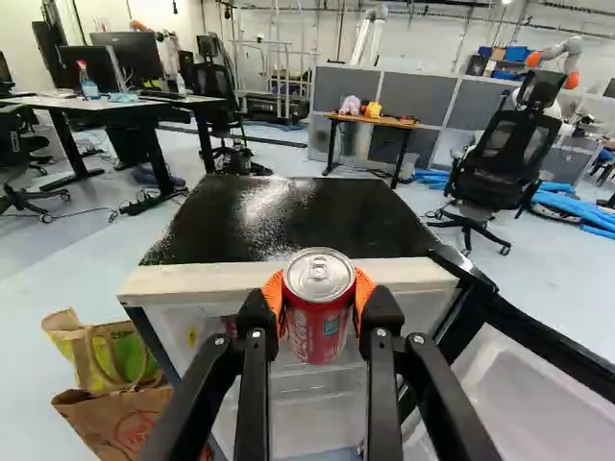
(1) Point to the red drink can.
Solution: [318, 328]
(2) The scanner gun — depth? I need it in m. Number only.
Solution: not in this picture
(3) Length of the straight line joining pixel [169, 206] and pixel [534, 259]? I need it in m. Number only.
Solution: 3.04
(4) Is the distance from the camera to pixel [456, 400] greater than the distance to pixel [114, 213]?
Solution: no
